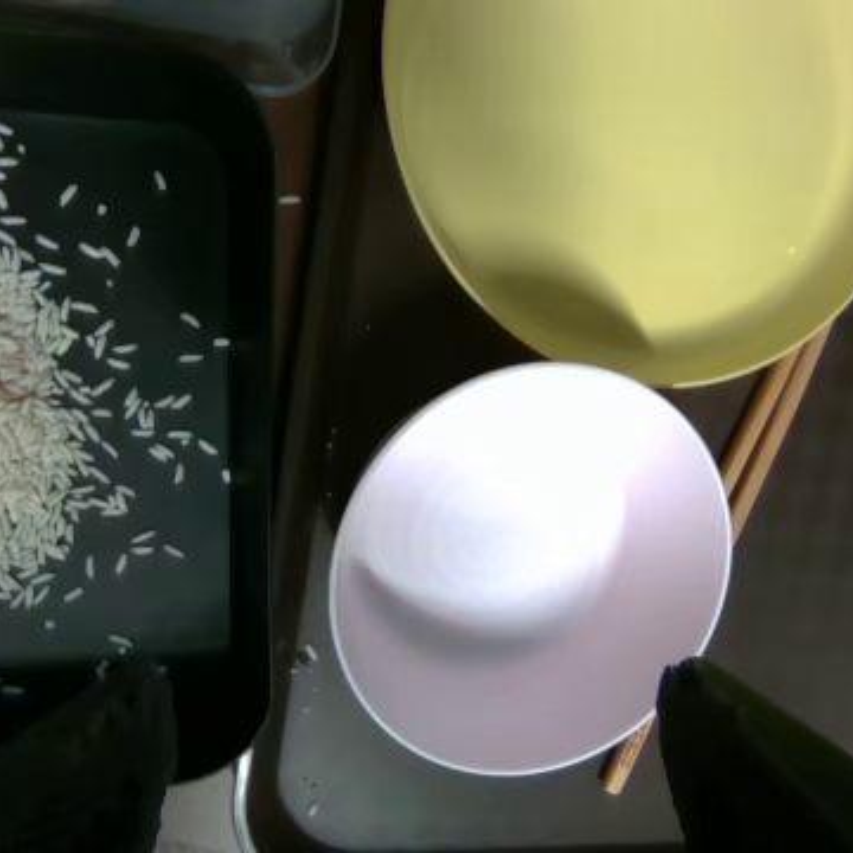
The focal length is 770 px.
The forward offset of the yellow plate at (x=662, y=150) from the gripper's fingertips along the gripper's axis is 19 centimetres.
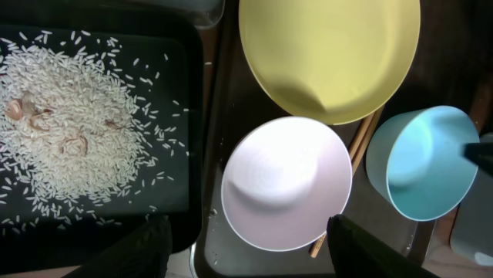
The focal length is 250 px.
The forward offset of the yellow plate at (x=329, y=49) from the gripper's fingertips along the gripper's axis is 19 centimetres.
